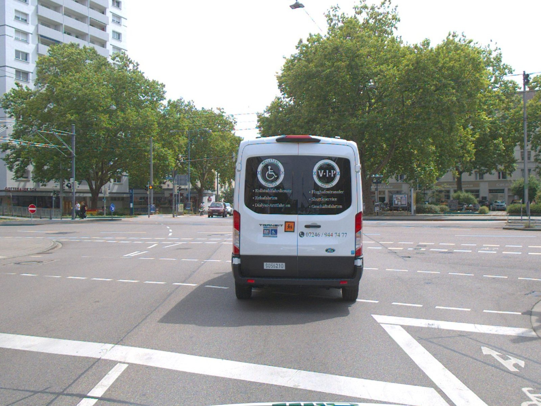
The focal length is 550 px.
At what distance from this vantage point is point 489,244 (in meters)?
17.6

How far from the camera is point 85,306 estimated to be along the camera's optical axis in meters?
8.41

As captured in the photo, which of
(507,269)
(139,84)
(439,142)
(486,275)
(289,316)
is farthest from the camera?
(139,84)

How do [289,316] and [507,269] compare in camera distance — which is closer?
[289,316]

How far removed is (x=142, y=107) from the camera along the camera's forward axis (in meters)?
73.8

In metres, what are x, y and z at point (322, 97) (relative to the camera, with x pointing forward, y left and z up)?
(51.44, -4.90, 9.53)

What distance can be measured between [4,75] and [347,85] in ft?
176

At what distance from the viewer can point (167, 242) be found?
21.2m

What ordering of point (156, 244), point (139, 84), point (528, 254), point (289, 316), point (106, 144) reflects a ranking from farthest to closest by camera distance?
point (139, 84), point (106, 144), point (156, 244), point (528, 254), point (289, 316)

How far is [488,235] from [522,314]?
45.9 ft

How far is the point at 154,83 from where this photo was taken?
7500cm

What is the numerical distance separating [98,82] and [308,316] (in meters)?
71.1

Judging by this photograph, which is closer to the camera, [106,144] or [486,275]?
[486,275]

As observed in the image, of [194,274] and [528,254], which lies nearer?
[194,274]

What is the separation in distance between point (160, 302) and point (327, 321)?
2.82 meters

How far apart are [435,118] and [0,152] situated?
61313 millimetres

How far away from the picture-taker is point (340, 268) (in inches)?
299

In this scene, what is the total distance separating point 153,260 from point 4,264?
150 inches

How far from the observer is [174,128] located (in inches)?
2918

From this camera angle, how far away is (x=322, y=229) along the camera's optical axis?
765 centimetres

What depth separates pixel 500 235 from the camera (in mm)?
20502

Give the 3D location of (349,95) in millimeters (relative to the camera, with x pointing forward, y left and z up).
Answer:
(56346, -8214, 10599)

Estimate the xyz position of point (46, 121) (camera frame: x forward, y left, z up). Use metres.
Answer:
(74.67, 30.24, 10.47)
